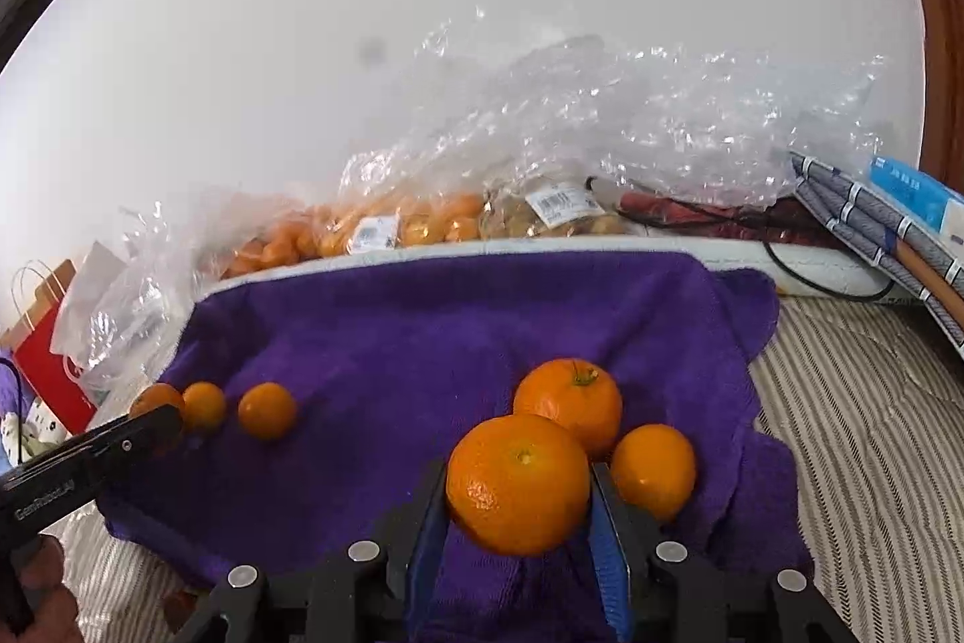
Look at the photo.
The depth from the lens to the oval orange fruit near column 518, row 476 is ten centimetres.
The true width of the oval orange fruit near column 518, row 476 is four centimetres.
